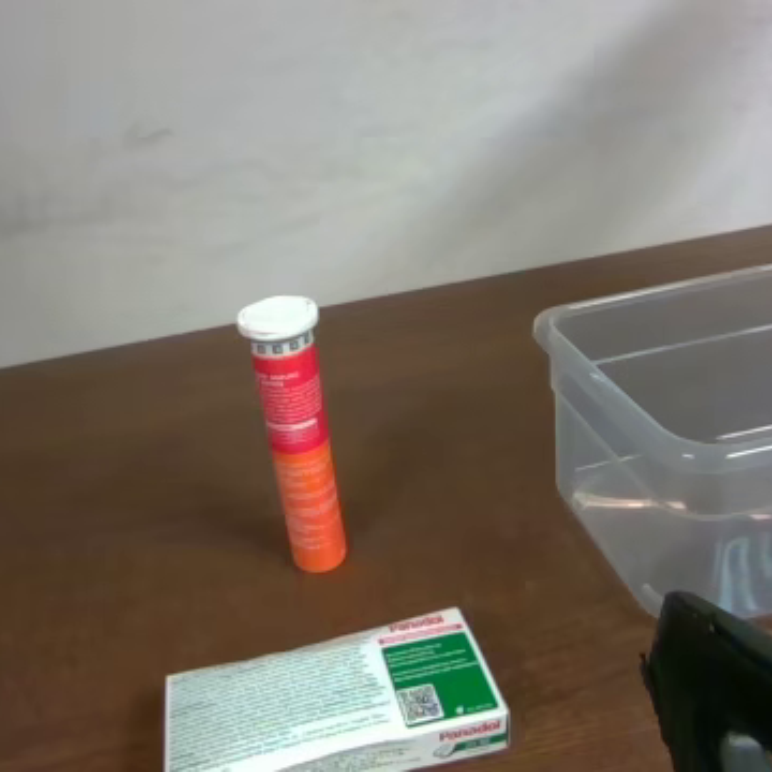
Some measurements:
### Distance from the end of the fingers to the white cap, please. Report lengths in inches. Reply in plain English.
Straight-line range from the fingertips to the white cap: 7.9 inches.

